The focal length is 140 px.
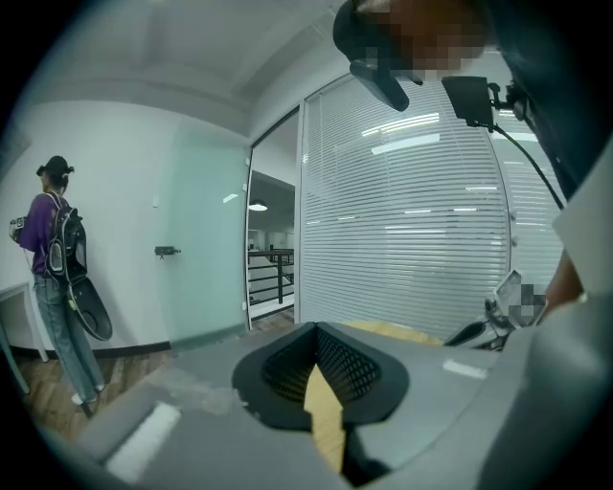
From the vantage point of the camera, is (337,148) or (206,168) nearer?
(337,148)

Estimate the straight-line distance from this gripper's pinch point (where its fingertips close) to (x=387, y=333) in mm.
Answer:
540

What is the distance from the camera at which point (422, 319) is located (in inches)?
19.91

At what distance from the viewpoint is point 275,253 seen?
2.155 meters

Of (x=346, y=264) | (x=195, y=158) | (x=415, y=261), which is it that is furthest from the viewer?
(x=195, y=158)

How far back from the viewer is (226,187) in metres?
1.346

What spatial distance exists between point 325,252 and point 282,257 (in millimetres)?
1539

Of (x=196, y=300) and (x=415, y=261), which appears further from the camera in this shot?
(x=196, y=300)

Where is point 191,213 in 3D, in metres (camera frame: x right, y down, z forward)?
(-1.116, -0.322, 1.114)

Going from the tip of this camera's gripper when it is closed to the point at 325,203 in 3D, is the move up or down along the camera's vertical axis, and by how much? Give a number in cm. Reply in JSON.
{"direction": "up", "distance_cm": 31.7}

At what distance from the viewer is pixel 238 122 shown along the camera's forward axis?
53.59 inches

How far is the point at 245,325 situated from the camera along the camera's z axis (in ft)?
5.032

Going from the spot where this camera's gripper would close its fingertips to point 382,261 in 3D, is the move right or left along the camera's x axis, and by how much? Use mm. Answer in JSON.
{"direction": "right", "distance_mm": 332}

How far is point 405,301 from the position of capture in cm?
56.1

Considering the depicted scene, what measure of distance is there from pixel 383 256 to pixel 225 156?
1.778m

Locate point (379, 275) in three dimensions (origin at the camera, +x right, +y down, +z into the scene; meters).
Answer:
(0.330, 0.129, 0.642)

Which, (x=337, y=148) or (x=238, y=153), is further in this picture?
(x=238, y=153)

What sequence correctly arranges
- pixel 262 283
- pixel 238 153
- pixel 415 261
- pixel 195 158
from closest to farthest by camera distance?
pixel 415 261, pixel 195 158, pixel 238 153, pixel 262 283

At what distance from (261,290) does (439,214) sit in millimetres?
2018

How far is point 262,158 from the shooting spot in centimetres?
184.0

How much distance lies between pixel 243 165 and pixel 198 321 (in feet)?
5.780

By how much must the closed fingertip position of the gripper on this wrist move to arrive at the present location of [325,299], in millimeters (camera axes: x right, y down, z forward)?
(81, 249, 715)

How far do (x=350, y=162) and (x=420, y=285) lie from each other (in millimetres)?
722

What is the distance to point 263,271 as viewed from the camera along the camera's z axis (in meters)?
2.044

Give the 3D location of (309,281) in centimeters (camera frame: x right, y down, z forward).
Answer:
(-0.1, 21.3, 89.2)

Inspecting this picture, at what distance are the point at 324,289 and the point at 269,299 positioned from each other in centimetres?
155.0

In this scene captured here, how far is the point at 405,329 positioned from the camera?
1.568 feet
